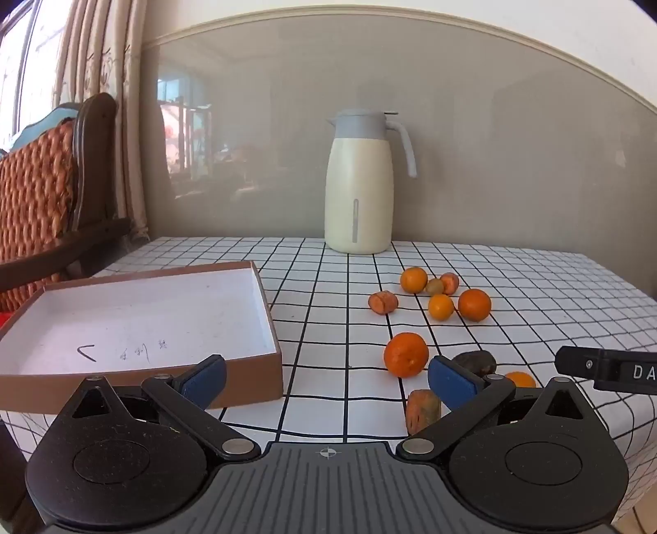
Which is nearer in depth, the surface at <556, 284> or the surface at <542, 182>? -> The surface at <556, 284>.
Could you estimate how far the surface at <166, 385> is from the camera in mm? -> Roughly 84 mm.
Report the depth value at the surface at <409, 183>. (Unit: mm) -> Roughly 635 mm.
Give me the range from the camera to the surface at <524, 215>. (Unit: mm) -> Roughly 634 mm.
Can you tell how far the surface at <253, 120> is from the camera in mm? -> Roughly 606 mm.
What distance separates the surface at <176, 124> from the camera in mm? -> Roughly 610 mm.
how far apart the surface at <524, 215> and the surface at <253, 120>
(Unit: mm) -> Roughly 680 mm.
